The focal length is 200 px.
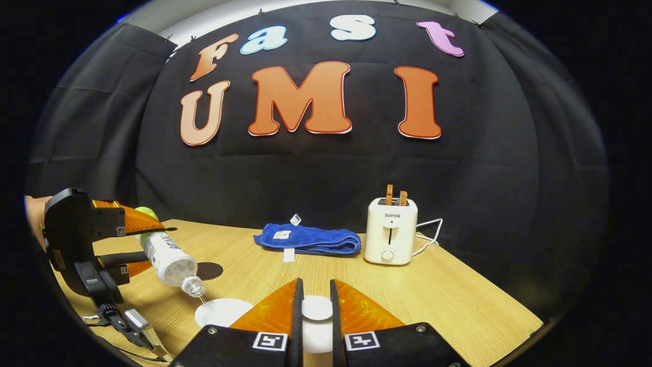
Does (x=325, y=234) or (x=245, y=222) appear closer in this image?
(x=325, y=234)

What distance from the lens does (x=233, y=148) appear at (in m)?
0.63

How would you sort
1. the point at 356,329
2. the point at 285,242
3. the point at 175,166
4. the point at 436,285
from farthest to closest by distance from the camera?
the point at 175,166
the point at 285,242
the point at 436,285
the point at 356,329

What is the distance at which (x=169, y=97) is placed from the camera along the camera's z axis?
0.69 metres

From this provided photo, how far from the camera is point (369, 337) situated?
0.06m

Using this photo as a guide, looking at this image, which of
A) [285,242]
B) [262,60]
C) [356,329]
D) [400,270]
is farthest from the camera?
[262,60]

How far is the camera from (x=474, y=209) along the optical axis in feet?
1.65

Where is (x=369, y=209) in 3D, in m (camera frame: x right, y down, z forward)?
(0.100, 0.065, 0.437)

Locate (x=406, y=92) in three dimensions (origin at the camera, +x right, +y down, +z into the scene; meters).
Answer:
(0.253, -0.325, 0.518)

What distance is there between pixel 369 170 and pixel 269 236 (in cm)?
37.9

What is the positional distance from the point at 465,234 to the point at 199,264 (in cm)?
78.7

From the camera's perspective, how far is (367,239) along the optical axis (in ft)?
1.41

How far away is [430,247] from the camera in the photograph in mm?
473

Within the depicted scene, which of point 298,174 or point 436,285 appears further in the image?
point 298,174

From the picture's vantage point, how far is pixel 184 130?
656 millimetres

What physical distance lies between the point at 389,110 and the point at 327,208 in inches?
15.80

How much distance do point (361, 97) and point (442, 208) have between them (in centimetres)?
46.8

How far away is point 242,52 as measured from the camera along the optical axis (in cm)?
61.9

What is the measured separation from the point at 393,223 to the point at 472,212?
1.182 feet

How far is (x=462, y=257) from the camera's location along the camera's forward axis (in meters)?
0.52

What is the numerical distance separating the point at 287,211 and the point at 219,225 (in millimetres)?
300

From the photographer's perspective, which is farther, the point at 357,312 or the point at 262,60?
the point at 262,60

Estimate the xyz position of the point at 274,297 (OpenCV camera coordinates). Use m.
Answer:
(-0.034, 0.087, 0.108)
